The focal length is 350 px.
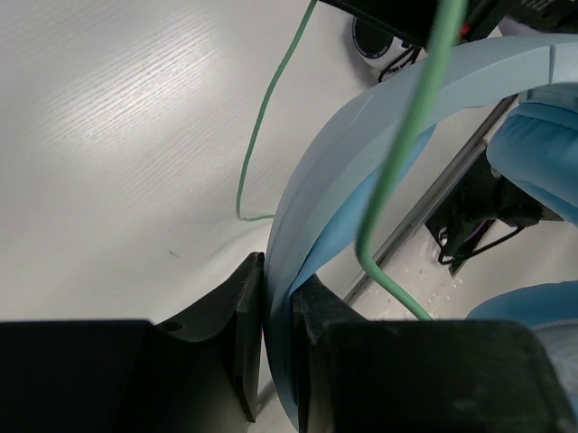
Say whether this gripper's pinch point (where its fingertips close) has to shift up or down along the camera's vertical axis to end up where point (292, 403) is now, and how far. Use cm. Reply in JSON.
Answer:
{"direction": "down", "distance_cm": 4.6}

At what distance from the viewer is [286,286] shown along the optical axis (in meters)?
0.103

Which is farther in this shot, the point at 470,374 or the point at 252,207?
the point at 252,207

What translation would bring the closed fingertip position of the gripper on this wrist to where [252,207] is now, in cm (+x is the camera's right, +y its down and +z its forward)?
(-3.9, -3.2, 25.9)

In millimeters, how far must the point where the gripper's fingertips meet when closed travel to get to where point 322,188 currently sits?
61

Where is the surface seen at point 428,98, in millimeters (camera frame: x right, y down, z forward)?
(34, -30, 86)

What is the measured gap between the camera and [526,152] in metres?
0.123

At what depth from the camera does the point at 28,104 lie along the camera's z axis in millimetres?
314

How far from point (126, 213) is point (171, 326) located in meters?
0.309

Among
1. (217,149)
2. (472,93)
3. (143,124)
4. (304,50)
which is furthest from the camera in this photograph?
(304,50)

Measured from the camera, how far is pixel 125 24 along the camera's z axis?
0.352 m

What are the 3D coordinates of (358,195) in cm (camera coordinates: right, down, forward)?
(2.0, -0.8, 10.4)

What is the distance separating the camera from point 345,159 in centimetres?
9.4

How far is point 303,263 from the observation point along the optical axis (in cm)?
10.3

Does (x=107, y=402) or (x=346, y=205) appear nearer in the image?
(x=107, y=402)

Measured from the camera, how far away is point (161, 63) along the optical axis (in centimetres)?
36.7

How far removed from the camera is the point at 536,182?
0.414 feet

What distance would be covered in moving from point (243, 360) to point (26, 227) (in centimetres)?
32.4

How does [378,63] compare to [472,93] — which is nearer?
[472,93]

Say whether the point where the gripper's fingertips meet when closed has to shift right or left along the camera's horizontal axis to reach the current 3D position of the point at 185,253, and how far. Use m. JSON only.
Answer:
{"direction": "left", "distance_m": 0.107}

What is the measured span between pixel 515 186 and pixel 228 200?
37.4 cm

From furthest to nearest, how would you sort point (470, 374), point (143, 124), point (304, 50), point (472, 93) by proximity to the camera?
point (304, 50) → point (143, 124) → point (472, 93) → point (470, 374)

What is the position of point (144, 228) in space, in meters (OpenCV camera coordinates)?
(-0.149, 0.007, 0.356)

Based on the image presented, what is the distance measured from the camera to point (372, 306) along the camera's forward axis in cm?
48.1

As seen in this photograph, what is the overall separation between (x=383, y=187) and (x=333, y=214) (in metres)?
0.017

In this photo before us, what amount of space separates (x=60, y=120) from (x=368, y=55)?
0.356 meters

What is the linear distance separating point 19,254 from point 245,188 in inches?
8.71
